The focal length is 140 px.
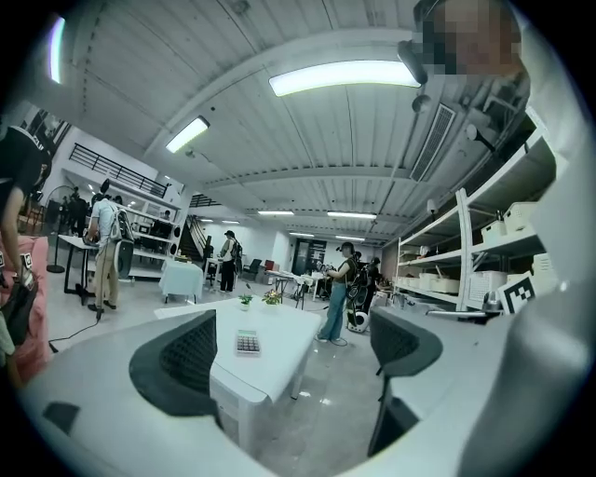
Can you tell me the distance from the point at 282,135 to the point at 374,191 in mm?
2213

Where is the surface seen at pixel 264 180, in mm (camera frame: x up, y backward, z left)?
(1321, -2886, 699)

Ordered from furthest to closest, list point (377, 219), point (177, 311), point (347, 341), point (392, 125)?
1. point (377, 219)
2. point (347, 341)
3. point (392, 125)
4. point (177, 311)

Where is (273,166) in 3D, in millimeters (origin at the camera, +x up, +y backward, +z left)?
(1534, -2671, 486)

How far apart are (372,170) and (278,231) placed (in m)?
3.572

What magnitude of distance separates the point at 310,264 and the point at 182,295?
382.5cm

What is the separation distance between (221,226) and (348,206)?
4.940 m

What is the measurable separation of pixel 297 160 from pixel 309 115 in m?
0.957

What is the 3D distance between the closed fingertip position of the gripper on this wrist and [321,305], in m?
4.468

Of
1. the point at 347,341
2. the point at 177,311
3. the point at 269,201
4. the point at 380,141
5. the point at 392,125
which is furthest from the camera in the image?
the point at 269,201

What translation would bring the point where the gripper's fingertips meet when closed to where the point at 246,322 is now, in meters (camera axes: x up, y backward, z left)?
(-0.372, -0.533, 0.269)

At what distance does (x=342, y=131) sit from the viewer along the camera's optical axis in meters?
1.600

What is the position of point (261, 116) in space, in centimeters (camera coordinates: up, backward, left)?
(171.9, -154.3, 49.5)

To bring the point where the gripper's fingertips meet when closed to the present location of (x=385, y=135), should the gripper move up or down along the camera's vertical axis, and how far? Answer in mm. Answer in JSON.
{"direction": "up", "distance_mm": 1479}

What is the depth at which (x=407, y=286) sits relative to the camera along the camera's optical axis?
6.446 feet

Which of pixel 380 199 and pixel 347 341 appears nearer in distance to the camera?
pixel 347 341

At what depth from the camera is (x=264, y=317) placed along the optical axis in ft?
2.505

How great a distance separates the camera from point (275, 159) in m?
2.456

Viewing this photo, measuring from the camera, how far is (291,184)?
10.856 ft

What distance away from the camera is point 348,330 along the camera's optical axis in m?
2.447

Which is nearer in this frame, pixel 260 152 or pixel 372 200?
pixel 260 152

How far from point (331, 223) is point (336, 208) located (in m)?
0.833

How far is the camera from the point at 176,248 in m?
2.771

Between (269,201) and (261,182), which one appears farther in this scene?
(269,201)

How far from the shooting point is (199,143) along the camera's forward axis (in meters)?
2.056

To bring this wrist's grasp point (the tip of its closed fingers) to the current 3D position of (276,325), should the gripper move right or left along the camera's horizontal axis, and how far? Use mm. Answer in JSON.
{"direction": "left", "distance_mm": 120}

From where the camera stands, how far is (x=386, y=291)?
3337 mm
